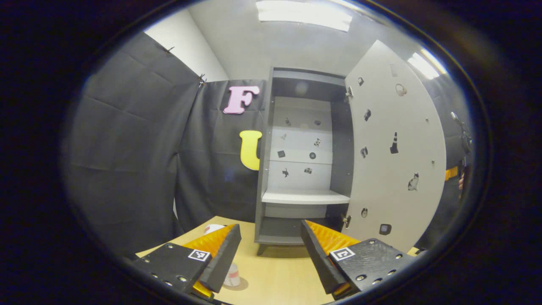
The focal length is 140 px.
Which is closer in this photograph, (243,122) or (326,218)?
(326,218)

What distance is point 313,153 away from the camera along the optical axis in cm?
76.8

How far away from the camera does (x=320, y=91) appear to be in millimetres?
667

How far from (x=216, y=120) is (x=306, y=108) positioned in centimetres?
72.1

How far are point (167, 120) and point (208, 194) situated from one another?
0.748 m

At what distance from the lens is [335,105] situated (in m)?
0.717

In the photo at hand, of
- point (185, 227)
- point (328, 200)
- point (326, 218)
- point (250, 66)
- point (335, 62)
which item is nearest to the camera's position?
point (328, 200)

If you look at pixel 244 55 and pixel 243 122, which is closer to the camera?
pixel 243 122

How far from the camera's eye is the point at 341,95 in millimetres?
608

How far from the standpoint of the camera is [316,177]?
742 millimetres

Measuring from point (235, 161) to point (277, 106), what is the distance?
1.708 feet

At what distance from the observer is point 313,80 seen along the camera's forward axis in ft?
1.799

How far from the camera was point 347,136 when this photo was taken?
569 millimetres

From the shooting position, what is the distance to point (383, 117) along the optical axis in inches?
11.41

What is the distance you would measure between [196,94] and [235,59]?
1.900m

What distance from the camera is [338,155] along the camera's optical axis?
669 millimetres

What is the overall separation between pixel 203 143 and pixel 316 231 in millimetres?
1048

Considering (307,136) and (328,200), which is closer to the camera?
(328,200)

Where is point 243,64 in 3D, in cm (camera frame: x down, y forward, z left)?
(-224.6, 228.9, 59.5)

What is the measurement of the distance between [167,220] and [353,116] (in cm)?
137.7

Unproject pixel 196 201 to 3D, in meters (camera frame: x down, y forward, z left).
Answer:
(0.408, 0.868, 0.568)

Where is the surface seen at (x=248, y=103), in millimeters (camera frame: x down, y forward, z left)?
(-496, 1079, 195)

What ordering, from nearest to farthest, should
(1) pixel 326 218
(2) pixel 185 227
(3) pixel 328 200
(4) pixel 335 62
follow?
(3) pixel 328 200 → (1) pixel 326 218 → (2) pixel 185 227 → (4) pixel 335 62
